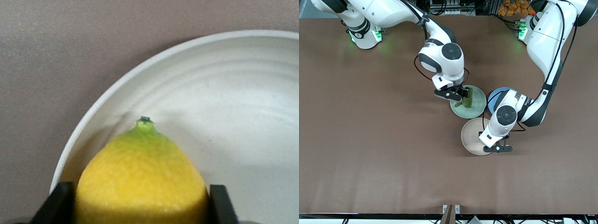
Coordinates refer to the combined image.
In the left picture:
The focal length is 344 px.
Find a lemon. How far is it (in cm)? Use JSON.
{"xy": [140, 210], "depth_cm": 12.7}
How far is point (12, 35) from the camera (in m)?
0.182
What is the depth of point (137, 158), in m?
0.141
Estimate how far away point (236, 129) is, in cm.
17.7
